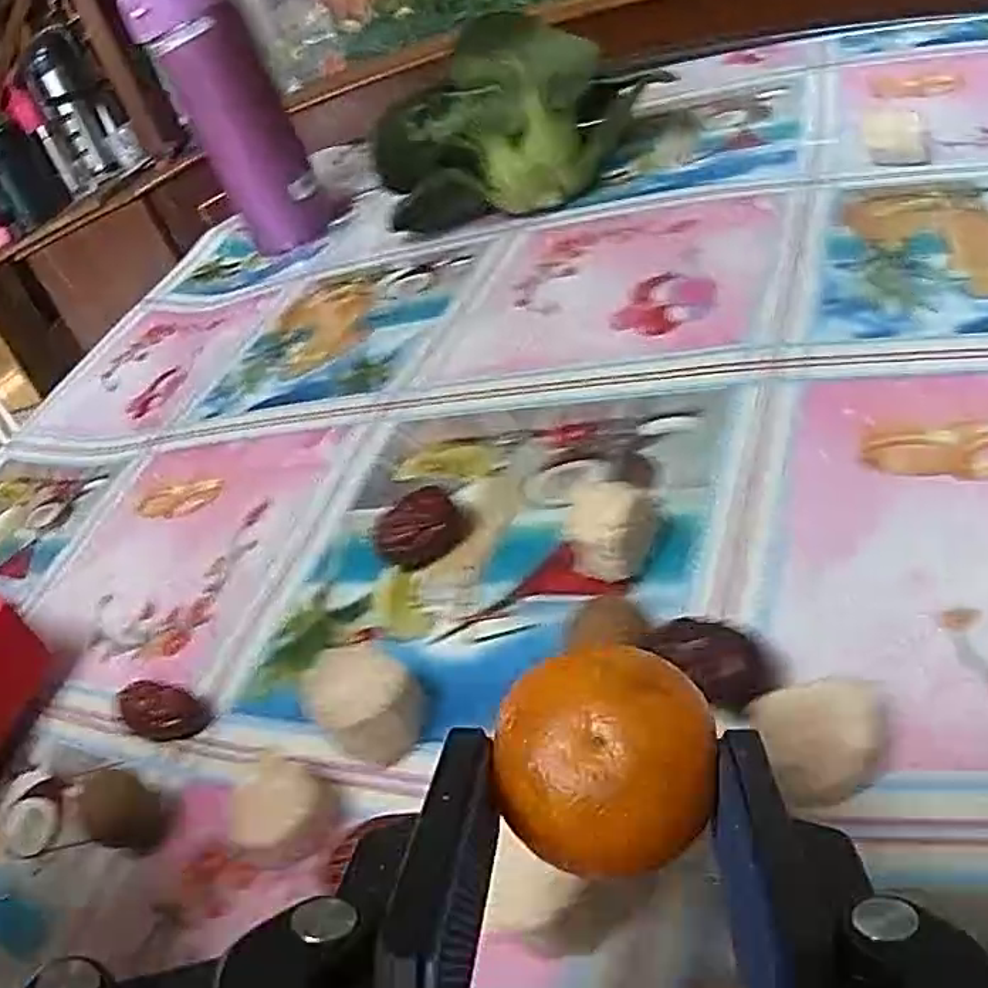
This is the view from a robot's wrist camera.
object width the orange at x=601, y=736 (cm)	3.0
closer to camera (the purple bottle at x=175, y=6 vs the orange at x=601, y=736)	orange
